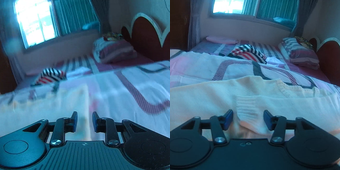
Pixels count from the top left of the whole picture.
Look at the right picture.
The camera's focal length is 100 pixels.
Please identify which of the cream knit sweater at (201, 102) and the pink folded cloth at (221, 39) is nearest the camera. the cream knit sweater
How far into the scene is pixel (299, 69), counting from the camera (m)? about 1.115 m
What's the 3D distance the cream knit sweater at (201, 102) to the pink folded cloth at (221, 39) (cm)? about 145.1 cm
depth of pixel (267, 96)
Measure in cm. about 21.7 cm
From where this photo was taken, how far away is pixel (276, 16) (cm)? about 160.1 cm
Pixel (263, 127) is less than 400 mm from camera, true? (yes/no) yes
